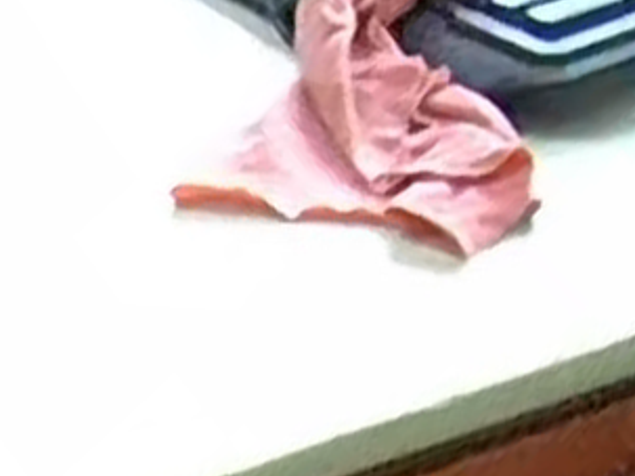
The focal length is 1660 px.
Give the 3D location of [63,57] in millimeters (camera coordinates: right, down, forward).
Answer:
(-97, -69, 633)

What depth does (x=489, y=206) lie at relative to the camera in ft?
1.56

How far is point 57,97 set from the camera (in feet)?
2.08

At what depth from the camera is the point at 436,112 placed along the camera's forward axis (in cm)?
53.0

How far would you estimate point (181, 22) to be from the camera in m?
0.65

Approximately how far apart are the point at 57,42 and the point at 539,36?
0.635 ft

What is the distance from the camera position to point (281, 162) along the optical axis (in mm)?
517

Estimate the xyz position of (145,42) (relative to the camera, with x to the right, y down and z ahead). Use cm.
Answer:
(-6.6, -7.5, 63.7)

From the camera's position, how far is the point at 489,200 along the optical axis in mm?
477

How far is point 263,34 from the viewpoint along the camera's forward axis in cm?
63.2

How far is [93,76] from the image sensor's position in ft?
2.08

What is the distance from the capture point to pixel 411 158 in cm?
50.9

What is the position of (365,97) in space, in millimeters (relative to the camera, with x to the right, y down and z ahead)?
(16, -46, 543)
